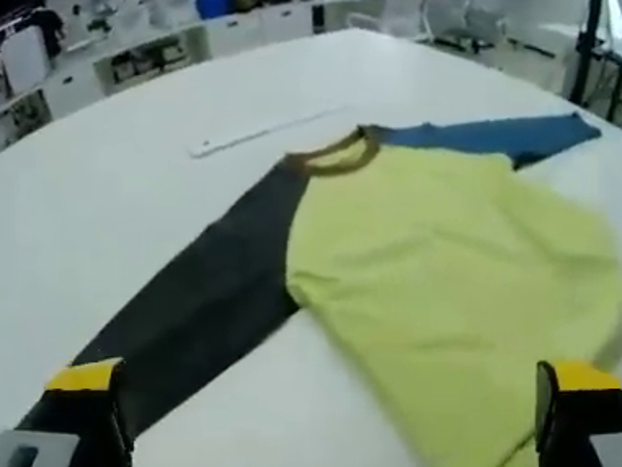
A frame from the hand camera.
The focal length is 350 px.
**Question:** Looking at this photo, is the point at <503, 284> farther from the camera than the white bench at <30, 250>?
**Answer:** nope

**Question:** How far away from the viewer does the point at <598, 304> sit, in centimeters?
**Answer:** 23.5 cm

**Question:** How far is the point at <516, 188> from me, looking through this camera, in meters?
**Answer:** 0.364 m

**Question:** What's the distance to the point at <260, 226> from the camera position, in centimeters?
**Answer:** 35.7 cm

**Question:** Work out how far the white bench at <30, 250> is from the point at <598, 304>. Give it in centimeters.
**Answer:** 68.2 cm

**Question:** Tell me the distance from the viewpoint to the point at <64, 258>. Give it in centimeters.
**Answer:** 35.6 cm

